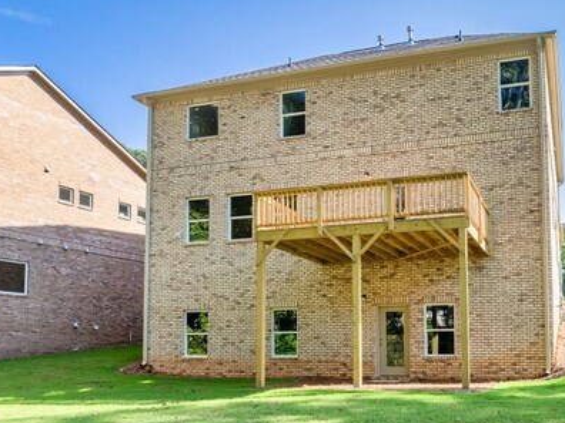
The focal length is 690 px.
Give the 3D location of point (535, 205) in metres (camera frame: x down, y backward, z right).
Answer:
(-0.14, -15.98, 6.00)

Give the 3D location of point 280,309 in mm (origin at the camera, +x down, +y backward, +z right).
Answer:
(2650, -18607, -46)

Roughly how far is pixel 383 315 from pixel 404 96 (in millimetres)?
5743

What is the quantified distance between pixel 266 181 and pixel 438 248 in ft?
17.9

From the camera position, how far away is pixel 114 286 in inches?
1078

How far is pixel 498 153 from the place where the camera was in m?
16.5

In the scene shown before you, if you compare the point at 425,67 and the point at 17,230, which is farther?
the point at 17,230

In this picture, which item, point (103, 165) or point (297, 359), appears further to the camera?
point (103, 165)

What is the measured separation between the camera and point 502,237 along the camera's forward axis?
16.2 metres

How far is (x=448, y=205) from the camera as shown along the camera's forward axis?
14.5 m

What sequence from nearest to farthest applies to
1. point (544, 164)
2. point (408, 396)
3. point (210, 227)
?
point (408, 396), point (544, 164), point (210, 227)

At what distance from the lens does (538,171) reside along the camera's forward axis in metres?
16.0

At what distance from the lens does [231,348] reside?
1901 centimetres

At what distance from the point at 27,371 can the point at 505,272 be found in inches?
508

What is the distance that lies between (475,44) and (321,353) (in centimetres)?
877

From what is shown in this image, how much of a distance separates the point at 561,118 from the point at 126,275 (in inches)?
689

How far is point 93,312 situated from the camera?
26.0 meters

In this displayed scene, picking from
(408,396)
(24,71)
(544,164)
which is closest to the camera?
(408,396)

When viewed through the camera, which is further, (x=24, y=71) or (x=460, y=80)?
(x=24, y=71)

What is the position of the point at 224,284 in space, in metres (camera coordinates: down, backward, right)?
(2.03, -19.38, -1.60)

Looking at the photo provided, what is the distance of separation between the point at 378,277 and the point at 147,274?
710cm

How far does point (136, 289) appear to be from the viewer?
93.3 feet

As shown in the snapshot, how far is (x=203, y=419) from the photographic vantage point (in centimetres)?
941
